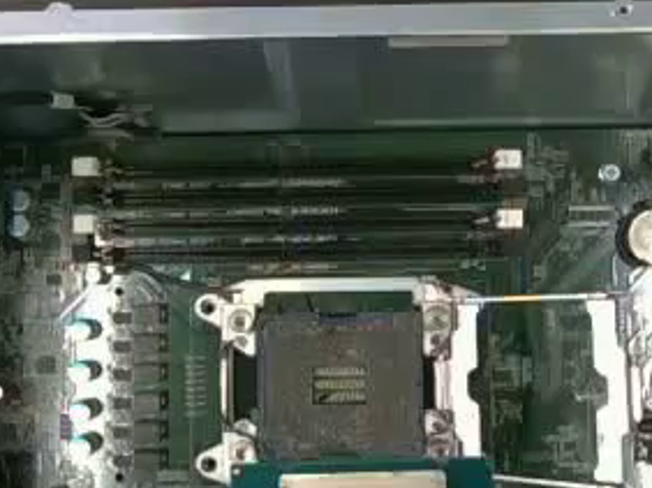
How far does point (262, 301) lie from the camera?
0.33 meters

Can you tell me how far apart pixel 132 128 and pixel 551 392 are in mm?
178

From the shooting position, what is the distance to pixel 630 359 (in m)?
0.33

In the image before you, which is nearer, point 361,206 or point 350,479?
point 350,479

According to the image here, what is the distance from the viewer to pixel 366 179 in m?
0.33

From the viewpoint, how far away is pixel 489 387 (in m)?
0.33

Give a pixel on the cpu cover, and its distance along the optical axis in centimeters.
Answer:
(611, 385), 32.9 centimeters

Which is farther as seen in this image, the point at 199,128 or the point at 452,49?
the point at 199,128

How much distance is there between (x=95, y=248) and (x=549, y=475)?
0.18m

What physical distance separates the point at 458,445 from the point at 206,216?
12.0cm

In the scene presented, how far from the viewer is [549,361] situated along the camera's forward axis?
330 millimetres

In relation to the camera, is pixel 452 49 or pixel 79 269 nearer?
pixel 452 49

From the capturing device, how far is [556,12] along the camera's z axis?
0.613 feet

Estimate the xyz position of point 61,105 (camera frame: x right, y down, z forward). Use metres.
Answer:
(-0.086, -0.045, 0.296)

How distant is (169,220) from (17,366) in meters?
0.08

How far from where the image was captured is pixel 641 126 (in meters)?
0.34

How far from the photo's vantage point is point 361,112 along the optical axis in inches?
12.32

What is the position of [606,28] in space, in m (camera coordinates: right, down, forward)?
(0.057, -0.044, 0.187)
